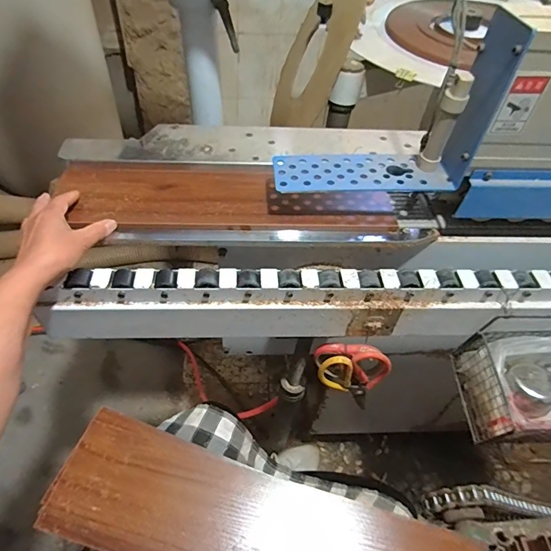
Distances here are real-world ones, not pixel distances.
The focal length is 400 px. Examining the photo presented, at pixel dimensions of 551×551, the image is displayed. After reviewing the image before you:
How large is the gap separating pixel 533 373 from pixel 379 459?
2.899 ft

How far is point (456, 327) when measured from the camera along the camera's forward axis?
0.549 meters

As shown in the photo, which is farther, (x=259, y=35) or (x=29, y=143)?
(x=259, y=35)

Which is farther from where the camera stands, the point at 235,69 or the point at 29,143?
the point at 235,69

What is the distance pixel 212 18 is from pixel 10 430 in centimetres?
132.9

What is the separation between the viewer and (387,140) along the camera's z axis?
67.0cm

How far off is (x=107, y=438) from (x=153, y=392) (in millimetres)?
975

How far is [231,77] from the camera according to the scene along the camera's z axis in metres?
2.133

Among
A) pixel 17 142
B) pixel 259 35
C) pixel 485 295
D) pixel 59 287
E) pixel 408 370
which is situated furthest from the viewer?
pixel 259 35

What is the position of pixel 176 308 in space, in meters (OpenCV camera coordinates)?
(-0.123, 0.041, 0.483)

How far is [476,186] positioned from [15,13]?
1.580m

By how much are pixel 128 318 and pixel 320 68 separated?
2.791ft

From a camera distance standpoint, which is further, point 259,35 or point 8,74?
point 259,35

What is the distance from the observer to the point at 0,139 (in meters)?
1.672

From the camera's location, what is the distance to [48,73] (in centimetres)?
153.2

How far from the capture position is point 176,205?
1.752ft

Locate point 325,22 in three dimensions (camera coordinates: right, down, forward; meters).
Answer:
(0.136, -0.690, 1.117)

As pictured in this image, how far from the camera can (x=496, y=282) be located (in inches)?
19.78

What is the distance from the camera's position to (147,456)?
17.87 inches

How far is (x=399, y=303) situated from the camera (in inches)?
19.84

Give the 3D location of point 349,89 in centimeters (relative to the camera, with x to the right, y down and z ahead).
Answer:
(18.7, -46.8, 102.6)

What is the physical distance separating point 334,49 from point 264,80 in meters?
1.282

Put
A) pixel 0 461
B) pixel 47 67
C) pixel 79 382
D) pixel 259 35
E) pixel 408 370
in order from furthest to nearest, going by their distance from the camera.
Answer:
1. pixel 259 35
2. pixel 47 67
3. pixel 79 382
4. pixel 0 461
5. pixel 408 370
